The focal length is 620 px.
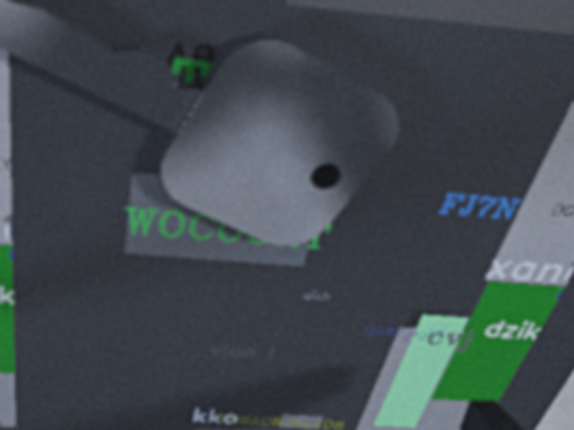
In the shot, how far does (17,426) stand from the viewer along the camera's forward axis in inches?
4.13

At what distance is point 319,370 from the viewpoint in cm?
10.9

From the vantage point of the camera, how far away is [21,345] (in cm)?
9.4

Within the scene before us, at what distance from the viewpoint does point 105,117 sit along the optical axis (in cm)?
7.5

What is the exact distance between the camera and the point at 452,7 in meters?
0.077

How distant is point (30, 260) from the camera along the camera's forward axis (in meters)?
0.086

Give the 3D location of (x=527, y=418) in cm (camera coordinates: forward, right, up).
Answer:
(12.5, 4.1, -3.6)

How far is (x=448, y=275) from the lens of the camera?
0.102m

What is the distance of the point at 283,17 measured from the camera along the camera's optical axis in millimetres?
73

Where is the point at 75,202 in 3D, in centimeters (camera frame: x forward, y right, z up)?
(8.2, -2.9, 0.2)

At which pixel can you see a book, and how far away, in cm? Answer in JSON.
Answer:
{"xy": [40, 208], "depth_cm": 8.1}

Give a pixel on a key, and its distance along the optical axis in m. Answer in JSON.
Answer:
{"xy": [221, 121], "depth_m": 0.076}
